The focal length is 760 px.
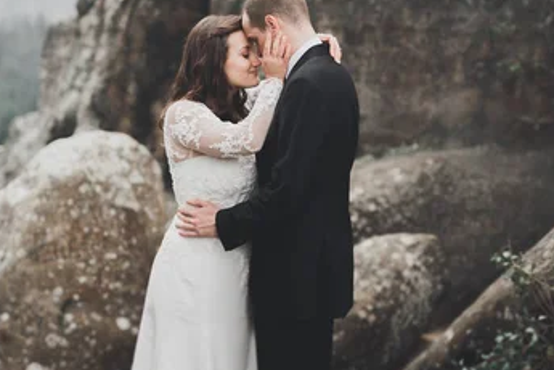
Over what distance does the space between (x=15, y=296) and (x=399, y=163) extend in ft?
13.7

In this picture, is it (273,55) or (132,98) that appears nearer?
(273,55)

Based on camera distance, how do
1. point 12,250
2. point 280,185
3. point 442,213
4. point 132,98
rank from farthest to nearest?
point 132,98 > point 442,213 > point 12,250 > point 280,185

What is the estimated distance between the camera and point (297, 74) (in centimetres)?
421

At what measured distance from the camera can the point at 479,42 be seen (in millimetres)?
8305

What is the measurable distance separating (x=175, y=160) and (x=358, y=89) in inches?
172

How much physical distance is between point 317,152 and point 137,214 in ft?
8.56

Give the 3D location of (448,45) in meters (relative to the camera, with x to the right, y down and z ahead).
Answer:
(1.88, -1.52, 8.36)

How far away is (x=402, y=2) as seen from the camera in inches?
329

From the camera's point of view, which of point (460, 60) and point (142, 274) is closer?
point (142, 274)

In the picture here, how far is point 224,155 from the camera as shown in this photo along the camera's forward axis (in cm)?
433

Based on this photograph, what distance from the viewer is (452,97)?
333 inches

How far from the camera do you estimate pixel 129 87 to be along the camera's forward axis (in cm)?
1008

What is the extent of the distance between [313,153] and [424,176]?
416cm

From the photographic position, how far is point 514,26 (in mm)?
8216

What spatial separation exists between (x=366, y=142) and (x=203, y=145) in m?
4.49

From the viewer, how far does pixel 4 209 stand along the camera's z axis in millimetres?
6285

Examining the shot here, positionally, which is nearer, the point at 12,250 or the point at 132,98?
the point at 12,250

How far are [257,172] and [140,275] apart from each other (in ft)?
6.91

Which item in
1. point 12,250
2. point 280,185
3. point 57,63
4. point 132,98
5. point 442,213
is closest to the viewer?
point 280,185

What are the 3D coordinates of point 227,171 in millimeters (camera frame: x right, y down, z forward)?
(-291, -81, 4453)

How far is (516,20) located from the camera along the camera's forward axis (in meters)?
8.21

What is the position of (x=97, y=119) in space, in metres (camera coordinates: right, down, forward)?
(-2.47, -0.89, 10.36)
